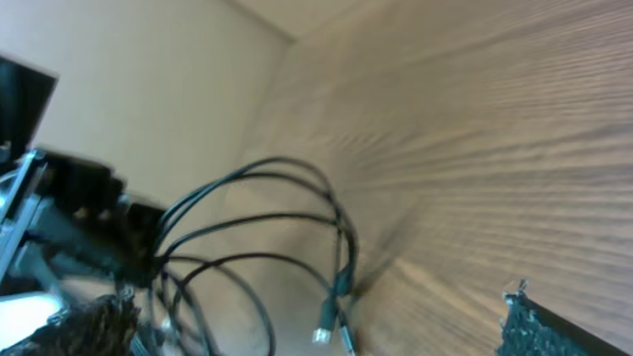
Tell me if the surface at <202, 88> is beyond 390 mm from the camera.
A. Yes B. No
A.
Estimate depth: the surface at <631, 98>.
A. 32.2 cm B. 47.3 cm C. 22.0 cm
C.
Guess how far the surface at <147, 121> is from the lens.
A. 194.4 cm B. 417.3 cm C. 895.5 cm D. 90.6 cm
D.
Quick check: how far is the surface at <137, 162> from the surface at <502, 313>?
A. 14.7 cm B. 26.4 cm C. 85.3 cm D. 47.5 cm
C.
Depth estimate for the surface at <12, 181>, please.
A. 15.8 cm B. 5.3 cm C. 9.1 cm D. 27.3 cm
D.
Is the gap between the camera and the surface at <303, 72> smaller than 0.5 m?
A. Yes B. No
B.
